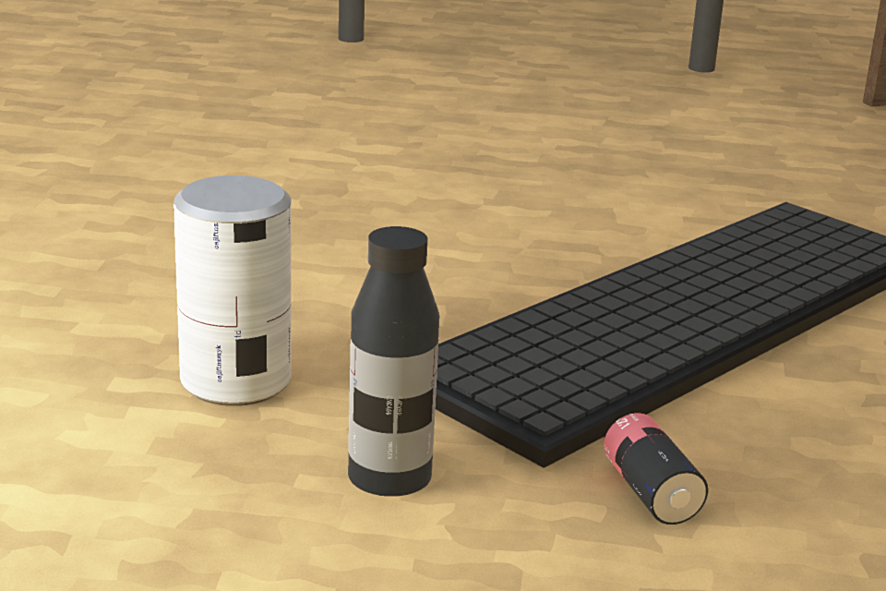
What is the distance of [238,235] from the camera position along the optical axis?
0.802 metres

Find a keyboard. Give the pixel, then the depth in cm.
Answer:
(654, 330), 93.2 cm

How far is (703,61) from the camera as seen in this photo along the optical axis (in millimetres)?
1529

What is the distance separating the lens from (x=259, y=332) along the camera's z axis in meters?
0.832

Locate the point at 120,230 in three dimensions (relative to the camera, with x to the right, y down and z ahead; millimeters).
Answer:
(-240, -48, 1080)

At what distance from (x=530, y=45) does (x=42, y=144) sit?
0.583m

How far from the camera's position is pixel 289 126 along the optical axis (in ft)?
4.313

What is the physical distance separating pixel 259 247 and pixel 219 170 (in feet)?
1.345

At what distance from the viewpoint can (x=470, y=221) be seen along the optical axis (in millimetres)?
1128

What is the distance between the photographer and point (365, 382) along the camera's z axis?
2.454 ft

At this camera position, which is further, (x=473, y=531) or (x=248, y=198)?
(x=248, y=198)

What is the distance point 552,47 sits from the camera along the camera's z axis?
5.237 ft

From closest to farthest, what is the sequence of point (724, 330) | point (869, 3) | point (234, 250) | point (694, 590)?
point (694, 590) → point (234, 250) → point (724, 330) → point (869, 3)

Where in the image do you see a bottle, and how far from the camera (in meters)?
[393, 367], 0.739 meters

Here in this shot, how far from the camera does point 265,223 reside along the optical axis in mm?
806

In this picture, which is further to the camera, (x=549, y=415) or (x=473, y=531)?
(x=549, y=415)

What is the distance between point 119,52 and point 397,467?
87.2 cm

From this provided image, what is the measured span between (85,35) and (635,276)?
0.797 m

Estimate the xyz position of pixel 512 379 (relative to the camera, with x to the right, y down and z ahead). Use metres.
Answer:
(0.041, 0.049, 0.861)
